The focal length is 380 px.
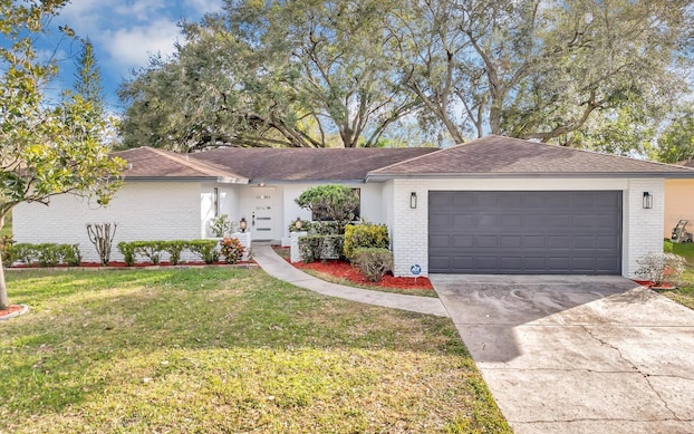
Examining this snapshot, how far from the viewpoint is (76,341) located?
5273mm

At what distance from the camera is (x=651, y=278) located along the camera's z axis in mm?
8601

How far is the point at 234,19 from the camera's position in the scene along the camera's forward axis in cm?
2164

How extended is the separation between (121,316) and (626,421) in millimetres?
7027

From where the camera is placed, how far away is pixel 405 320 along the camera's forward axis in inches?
243

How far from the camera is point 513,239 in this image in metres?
9.56

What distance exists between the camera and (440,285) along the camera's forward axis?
28.2 feet

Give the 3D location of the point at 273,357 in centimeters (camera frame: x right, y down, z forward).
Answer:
(-91, 176, 470)

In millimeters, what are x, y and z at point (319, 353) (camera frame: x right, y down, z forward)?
(-351, 1759, 4851)

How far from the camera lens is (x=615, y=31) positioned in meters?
17.0

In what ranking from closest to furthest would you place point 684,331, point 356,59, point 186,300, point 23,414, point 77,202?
point 23,414, point 684,331, point 186,300, point 77,202, point 356,59

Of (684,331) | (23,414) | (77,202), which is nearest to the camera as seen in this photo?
(23,414)

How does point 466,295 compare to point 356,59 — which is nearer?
point 466,295

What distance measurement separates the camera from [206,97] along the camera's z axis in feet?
65.6

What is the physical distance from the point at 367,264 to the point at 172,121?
1639cm

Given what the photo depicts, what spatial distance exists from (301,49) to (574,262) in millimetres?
18767

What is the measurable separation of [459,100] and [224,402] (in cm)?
2230

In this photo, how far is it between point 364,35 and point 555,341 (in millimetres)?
19553

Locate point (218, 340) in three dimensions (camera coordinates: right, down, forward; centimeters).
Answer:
(-180, 173, 527)

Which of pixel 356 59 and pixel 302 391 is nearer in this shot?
pixel 302 391

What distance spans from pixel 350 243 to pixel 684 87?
17439 mm

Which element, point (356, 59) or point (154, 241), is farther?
point (356, 59)

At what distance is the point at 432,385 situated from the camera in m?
4.05
